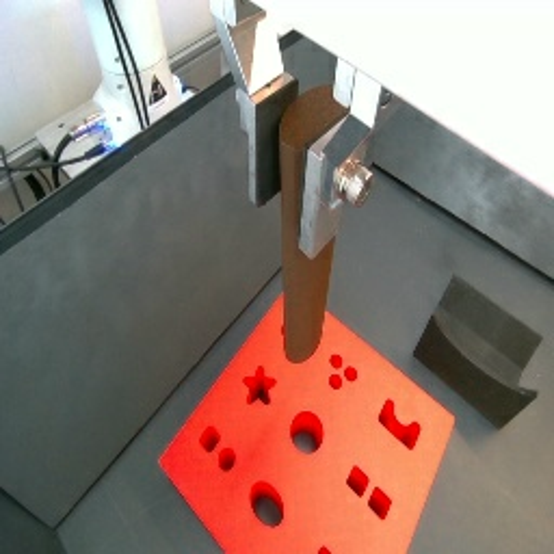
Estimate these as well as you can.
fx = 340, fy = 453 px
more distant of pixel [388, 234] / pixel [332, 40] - pixel [388, 234]
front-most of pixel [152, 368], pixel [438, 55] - pixel [438, 55]
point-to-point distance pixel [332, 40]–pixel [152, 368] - 39.8 centimetres
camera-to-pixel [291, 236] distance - 15.6 centimetres
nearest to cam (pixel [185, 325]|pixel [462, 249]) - pixel [185, 325]
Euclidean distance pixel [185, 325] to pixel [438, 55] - 41.2 centimetres
